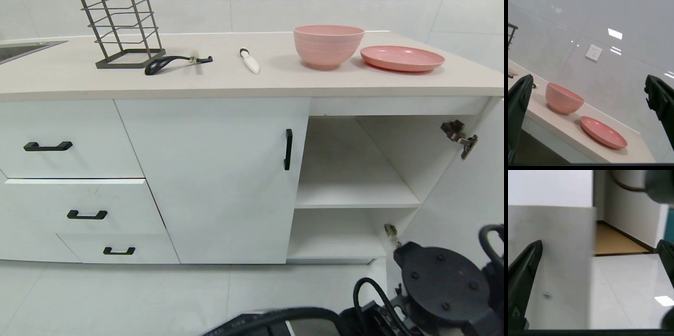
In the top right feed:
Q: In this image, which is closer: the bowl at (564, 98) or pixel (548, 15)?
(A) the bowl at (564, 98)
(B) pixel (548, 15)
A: A
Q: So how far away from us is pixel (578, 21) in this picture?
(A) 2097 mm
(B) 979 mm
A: B
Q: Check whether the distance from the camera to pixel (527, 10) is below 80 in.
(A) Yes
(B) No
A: A
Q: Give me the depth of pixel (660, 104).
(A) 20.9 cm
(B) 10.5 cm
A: B
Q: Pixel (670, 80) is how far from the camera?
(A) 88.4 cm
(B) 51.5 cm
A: A
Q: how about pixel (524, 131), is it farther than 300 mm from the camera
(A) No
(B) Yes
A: B
